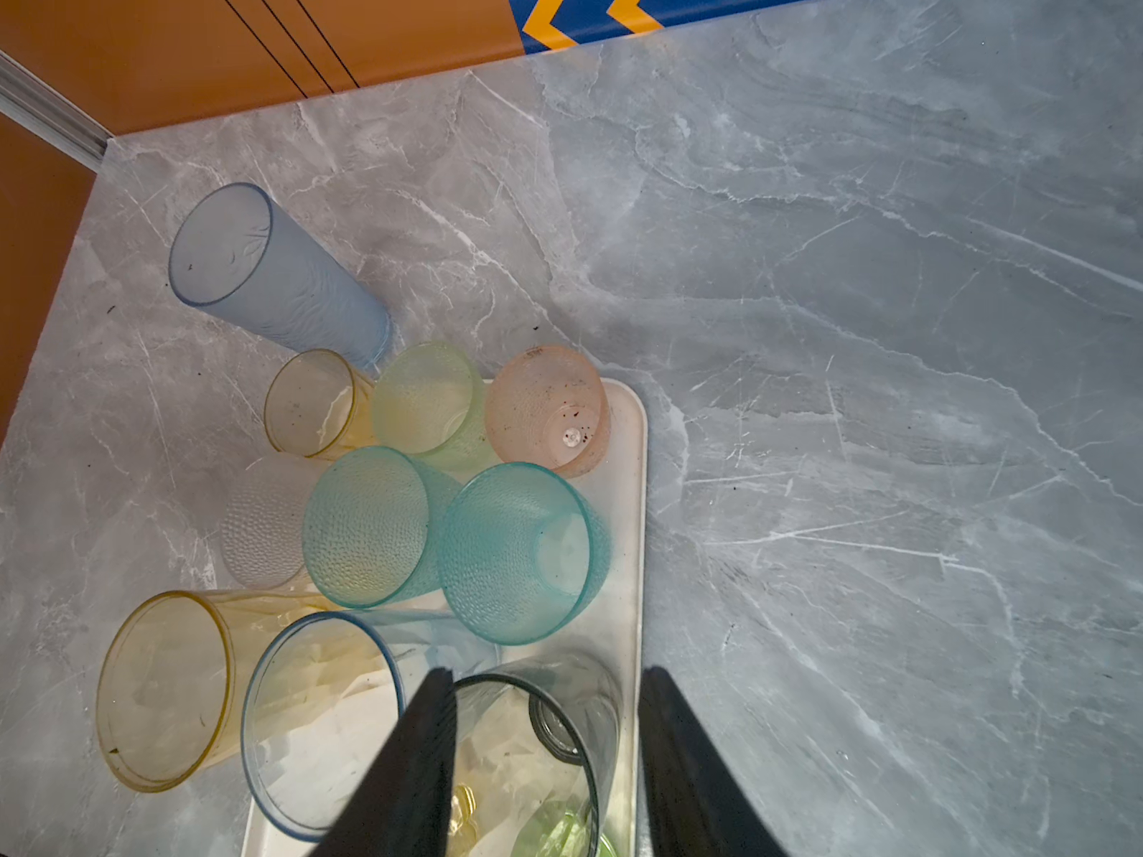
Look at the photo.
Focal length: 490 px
### If the items were numbered upward starting from the bottom of the picture, which of the tall smoke-grey faceted tumbler at pixel (243,237) or the dimpled teal tumbler at pixel (525,540) gets the larger number?
The tall smoke-grey faceted tumbler

### Suppose one were moved onto the camera's line of sight to the other, both keeping their distances. Which of the dimpled teal tumbler at pixel (525,540) or the tall smoke-grey faceted tumbler at pixel (243,237) would be blocked?
The tall smoke-grey faceted tumbler

### If you traced a finger across the picture starting from its right side, would it hit the tall smoke-grey faceted tumbler at pixel (243,237) after the dimpled teal tumbler at pixel (525,540)?
Yes

### The arm must reach the tall smoke-grey faceted tumbler at pixel (243,237), starting from the dimpled teal tumbler at pixel (525,540); which direction across the image is that, left or right?
Left

### To stretch a string straight from the camera to one object, which needs the shorter string, the dimpled teal tumbler at pixel (525,540) or the tall smoke-grey faceted tumbler at pixel (243,237)?
The dimpled teal tumbler

